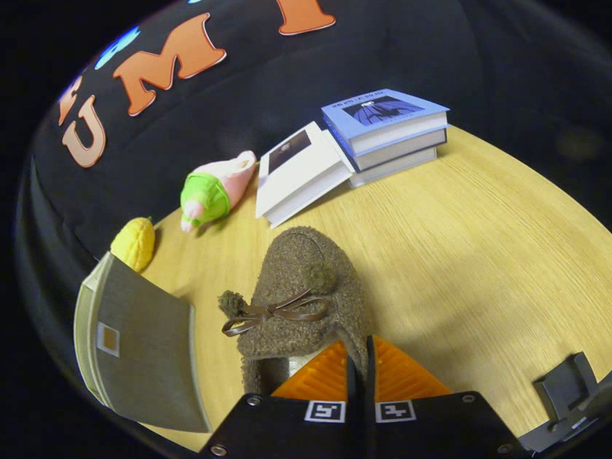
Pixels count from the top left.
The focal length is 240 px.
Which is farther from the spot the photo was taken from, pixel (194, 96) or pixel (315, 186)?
pixel (194, 96)
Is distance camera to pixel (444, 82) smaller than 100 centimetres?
yes
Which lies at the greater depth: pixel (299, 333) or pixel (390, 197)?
pixel (390, 197)
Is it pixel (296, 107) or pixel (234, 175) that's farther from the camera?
pixel (296, 107)
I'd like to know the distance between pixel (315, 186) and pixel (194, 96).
approx. 54.7 centimetres
